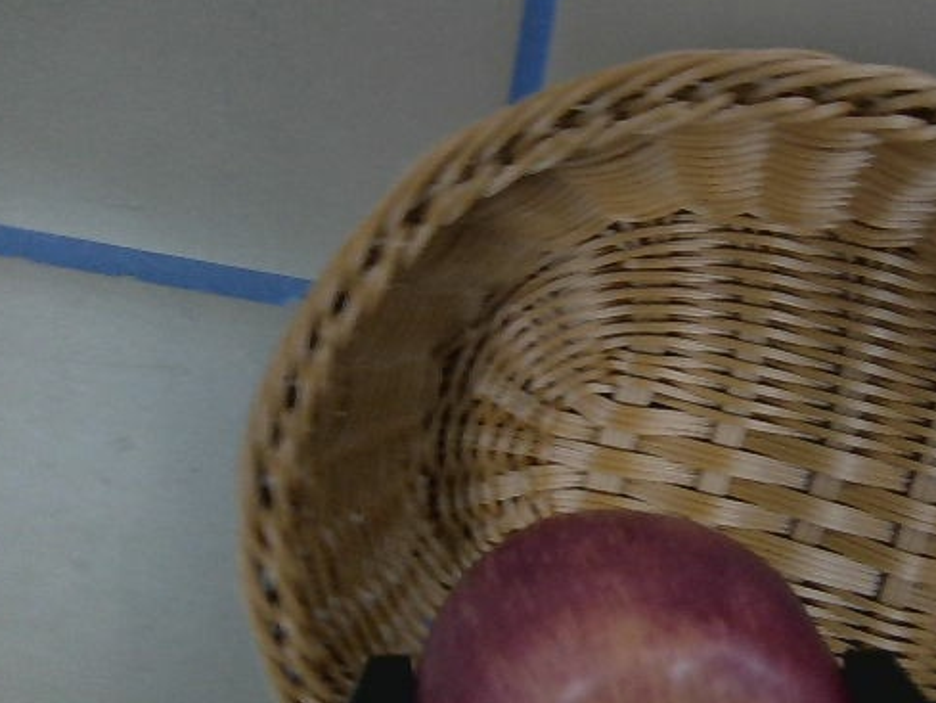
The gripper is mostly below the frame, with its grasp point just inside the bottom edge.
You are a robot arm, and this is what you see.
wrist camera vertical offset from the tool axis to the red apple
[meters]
0.022 meters up
